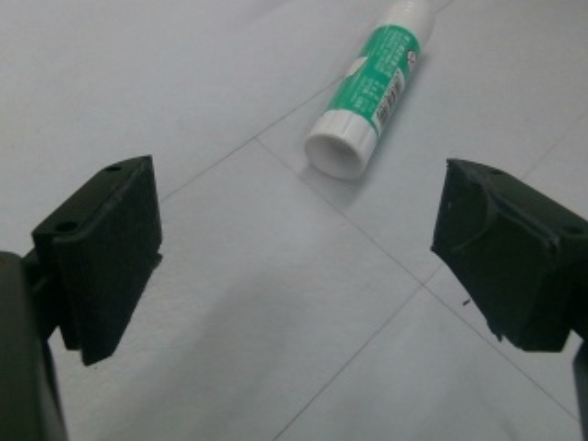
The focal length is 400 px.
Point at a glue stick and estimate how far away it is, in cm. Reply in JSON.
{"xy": [340, 142], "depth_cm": 14.6}
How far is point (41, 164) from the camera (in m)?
0.170
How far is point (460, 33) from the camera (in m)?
0.209
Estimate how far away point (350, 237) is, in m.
0.152
